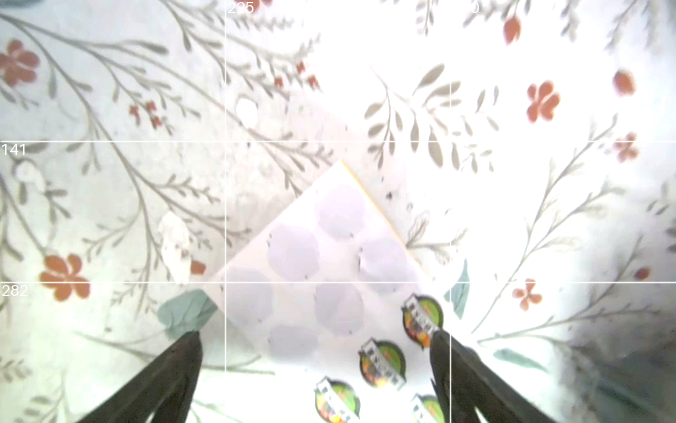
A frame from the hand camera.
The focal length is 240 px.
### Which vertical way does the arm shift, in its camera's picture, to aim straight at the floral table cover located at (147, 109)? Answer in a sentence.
In the wrist camera image, pointing straight at the floral table cover located at (147, 109) requires the gripper to move up.

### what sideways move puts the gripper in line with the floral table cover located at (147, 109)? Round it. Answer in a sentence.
The side-to-side move that centers the gripper on the floral table cover located at (147, 109) is 7cm left.

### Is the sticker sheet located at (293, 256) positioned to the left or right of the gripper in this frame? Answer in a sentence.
The sticker sheet located at (293, 256) lies to the gripper's left.

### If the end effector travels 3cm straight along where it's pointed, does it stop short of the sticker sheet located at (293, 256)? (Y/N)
N.

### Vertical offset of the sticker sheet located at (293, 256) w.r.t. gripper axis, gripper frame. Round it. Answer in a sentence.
In the wrist camera image, the vertical offset of the sticker sheet located at (293, 256) from the gripper's pointing line is 3cm up.

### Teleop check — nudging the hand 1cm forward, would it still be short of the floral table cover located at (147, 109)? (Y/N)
Y.

